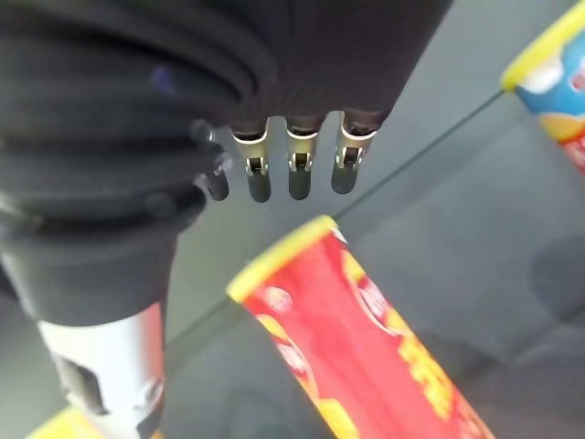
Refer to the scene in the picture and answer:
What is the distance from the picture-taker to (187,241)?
40.0 cm

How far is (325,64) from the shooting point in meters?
0.06

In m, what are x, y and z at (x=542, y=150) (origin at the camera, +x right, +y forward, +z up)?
(0.273, 0.295, 0.086)

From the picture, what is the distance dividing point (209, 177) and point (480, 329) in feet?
1.06

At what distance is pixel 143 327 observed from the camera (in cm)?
7.6

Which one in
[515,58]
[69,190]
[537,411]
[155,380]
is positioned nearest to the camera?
[69,190]

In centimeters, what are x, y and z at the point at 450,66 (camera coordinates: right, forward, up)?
(19.0, 31.7, 18.4)

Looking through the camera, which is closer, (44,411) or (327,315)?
(327,315)

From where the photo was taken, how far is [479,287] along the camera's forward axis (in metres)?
0.31

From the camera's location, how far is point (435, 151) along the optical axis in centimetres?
32.1

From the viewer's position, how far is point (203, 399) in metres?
0.39

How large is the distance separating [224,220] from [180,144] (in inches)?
13.10

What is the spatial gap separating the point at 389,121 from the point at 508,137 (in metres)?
0.12

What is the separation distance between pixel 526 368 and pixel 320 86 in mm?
321

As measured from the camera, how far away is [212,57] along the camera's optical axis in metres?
0.05

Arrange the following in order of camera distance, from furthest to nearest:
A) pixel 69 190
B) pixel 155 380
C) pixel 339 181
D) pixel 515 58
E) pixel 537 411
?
pixel 515 58
pixel 537 411
pixel 339 181
pixel 155 380
pixel 69 190

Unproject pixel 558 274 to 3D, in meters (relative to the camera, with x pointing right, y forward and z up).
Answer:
(0.284, 0.290, -0.041)

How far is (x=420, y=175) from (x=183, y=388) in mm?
411

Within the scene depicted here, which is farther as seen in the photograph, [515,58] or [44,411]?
[44,411]

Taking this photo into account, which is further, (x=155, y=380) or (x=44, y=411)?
(x=44, y=411)

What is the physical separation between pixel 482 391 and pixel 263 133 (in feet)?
0.98

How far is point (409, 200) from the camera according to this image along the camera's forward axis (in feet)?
1.07

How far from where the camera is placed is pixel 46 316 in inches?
2.40
